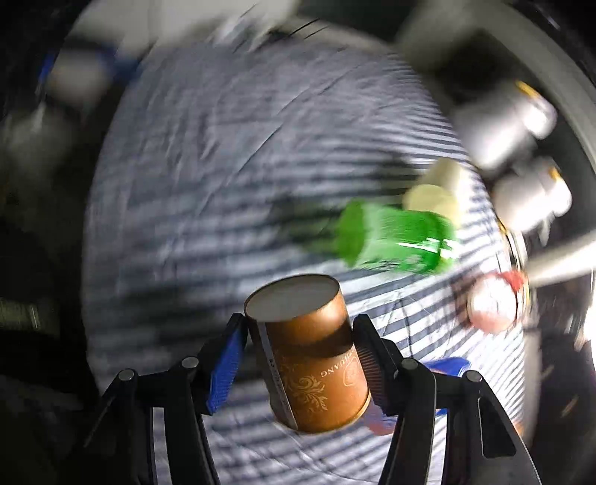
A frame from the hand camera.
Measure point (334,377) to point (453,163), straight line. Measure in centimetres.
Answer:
Roughly 29.3 centimetres.
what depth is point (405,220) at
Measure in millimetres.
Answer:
Its depth is about 185 millimetres.
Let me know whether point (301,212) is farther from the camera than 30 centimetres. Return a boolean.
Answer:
false
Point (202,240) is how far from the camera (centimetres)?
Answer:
About 19.0 centimetres.
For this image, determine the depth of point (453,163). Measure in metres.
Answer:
Point (453,163) sits about 0.233 metres away.
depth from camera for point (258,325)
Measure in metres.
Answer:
About 0.104 metres.
